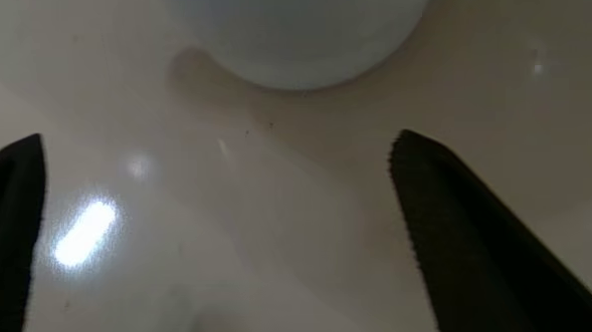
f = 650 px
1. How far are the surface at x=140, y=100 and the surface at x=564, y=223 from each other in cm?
approx. 11.3 cm
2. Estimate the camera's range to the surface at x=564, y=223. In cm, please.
approx. 15.5 cm
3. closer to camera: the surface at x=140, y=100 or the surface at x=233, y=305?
the surface at x=233, y=305
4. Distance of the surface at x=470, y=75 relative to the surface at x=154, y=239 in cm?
approx. 9.0 cm
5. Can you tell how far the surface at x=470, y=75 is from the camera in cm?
approx. 17.5 cm
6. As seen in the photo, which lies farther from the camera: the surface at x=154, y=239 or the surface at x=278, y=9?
the surface at x=154, y=239
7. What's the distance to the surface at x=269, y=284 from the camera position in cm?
approx. 15.8 cm
